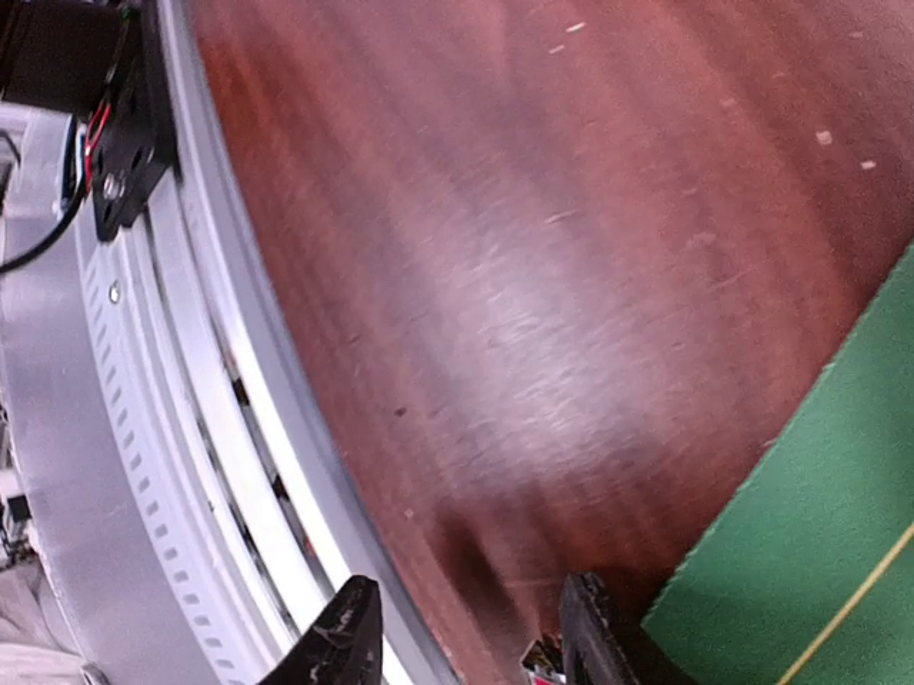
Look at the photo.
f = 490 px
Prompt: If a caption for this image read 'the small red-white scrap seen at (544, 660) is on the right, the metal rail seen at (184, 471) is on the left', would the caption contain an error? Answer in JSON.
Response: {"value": "no"}

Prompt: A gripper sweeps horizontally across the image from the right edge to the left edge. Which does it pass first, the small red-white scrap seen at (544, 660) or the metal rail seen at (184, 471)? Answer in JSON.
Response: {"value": "the small red-white scrap"}

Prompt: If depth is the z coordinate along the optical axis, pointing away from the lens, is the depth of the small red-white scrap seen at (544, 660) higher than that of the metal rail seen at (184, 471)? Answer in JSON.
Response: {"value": "no"}

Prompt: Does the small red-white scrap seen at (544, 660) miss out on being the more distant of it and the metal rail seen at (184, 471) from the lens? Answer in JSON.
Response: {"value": "yes"}

